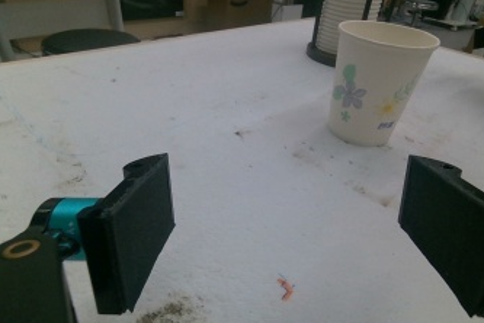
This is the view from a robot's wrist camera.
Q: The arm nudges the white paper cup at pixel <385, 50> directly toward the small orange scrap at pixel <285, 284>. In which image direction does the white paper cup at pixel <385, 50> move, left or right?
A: left
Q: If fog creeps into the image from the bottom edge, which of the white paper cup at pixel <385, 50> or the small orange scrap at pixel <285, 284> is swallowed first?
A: the small orange scrap
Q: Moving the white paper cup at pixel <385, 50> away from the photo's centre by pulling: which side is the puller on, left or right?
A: right
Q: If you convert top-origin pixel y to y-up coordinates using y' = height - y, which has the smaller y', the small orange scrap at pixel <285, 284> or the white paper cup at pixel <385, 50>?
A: the small orange scrap
